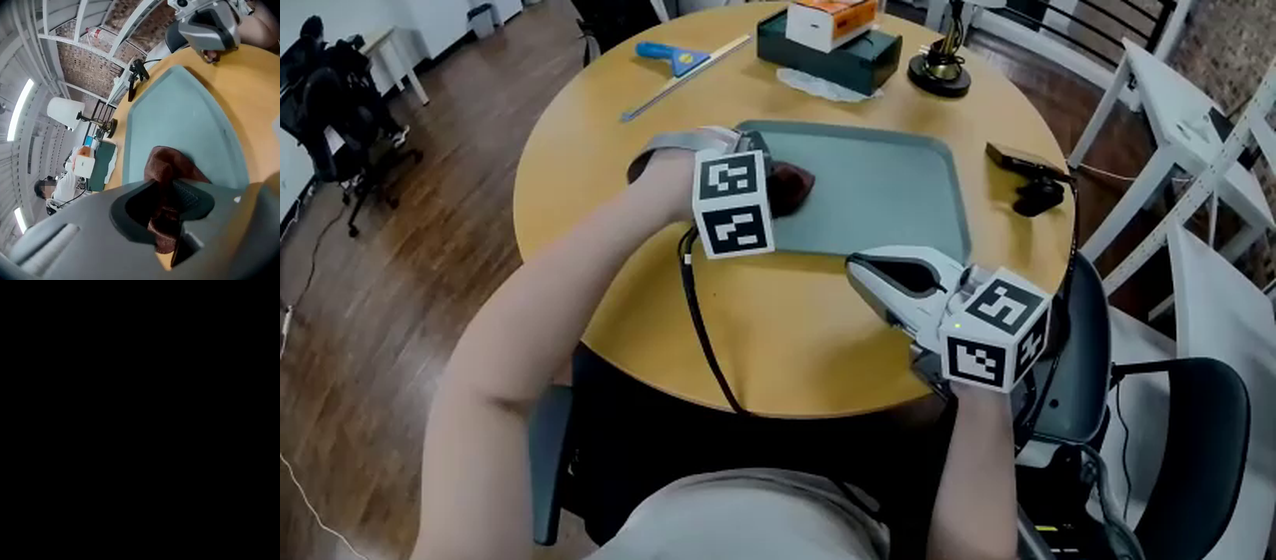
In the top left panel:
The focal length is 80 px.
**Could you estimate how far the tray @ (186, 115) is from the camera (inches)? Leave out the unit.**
5.5

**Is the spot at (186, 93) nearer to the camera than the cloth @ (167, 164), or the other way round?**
cloth @ (167, 164)

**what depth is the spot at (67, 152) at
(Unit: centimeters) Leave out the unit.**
335.2

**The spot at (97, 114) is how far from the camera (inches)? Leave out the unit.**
110.8

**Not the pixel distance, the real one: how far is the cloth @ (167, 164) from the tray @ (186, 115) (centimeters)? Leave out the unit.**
9.6

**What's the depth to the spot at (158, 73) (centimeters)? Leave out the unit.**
25.7

